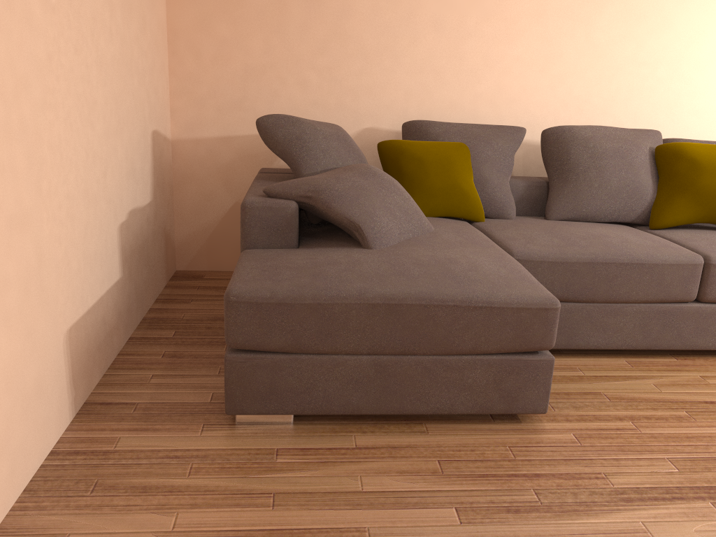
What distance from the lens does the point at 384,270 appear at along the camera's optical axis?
2.44 m

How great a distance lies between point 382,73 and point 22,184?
2.66 m

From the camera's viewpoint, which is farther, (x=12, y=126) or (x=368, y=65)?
(x=368, y=65)

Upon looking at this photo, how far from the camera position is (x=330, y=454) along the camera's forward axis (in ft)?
7.26

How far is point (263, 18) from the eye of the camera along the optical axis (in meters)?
3.90

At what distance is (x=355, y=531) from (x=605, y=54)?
3.60 m

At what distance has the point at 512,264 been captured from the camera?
8.83ft

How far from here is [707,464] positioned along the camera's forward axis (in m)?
2.26

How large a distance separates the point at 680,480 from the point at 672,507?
18 cm

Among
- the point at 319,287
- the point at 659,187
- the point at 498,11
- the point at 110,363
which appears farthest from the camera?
the point at 498,11

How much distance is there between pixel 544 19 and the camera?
4047 mm

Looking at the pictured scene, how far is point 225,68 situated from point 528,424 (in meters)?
2.86

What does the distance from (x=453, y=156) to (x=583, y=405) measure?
1620 millimetres

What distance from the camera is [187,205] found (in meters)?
4.19

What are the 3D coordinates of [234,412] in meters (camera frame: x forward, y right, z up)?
(2.34, -0.47, -0.54)

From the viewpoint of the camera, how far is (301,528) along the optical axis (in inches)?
72.4

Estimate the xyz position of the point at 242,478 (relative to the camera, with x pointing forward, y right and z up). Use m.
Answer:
(2.06, -0.38, -0.70)

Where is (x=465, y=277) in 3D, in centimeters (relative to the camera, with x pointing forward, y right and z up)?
(244, 42, -3)

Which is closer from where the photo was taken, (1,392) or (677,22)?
(1,392)

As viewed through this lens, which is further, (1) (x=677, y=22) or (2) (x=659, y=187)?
(1) (x=677, y=22)

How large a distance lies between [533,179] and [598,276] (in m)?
1.13

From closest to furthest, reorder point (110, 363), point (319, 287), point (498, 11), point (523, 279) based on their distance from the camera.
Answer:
point (319, 287), point (523, 279), point (110, 363), point (498, 11)

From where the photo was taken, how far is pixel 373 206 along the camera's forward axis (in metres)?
2.82
